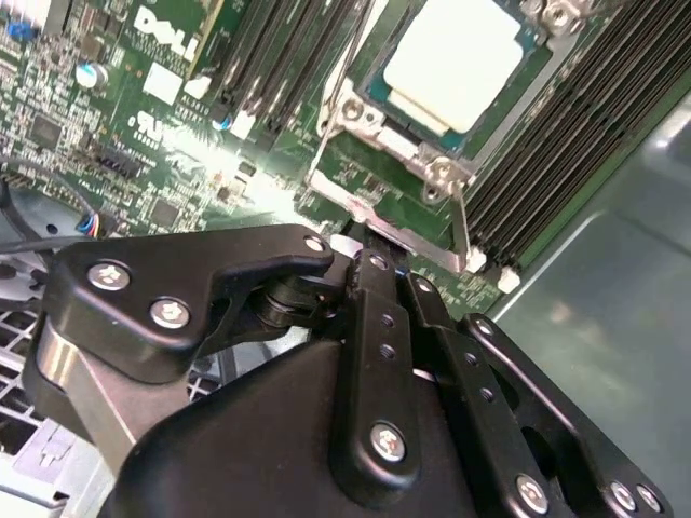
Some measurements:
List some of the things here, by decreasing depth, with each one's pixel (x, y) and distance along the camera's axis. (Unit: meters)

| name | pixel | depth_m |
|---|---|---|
| black ram slot | [490, 191] | 0.194 |
| metal cpu socket bracket | [444, 177] | 0.189 |
| green motherboard | [119, 100] | 0.180 |
| black ram slot | [269, 95] | 0.176 |
| black ram slot | [245, 82] | 0.172 |
| black ram slot | [324, 38] | 0.168 |
| silver capacitor | [90, 76] | 0.168 |
| black ram slot | [255, 24] | 0.164 |

